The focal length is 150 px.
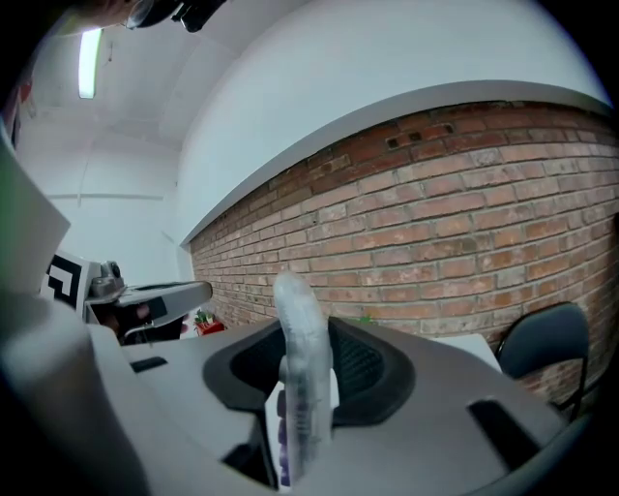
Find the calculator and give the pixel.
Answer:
[282,437]

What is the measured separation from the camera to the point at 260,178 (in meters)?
0.58

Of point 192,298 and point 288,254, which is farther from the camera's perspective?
point 288,254

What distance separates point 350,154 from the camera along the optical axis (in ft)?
1.46

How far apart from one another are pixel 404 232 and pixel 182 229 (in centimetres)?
196.3

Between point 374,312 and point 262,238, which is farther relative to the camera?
point 262,238

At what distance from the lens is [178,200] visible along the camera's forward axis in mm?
1478

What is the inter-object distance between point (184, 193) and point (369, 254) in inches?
73.70

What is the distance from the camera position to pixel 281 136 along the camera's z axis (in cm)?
42.6

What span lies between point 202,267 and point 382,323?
167.3cm

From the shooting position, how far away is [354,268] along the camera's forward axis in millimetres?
469

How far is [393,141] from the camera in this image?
1.189 feet

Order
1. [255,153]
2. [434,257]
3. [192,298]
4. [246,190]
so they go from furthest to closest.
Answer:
[246,190] → [255,153] → [434,257] → [192,298]

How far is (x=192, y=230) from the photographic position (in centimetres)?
107.4

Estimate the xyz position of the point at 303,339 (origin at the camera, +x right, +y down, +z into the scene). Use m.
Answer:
(-0.004, 0.063, 0.089)

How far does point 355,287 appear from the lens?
1.537 feet

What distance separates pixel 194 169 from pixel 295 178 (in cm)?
113.5

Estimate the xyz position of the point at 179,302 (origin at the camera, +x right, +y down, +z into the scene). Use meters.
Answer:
(-0.133, 0.057, 0.114)
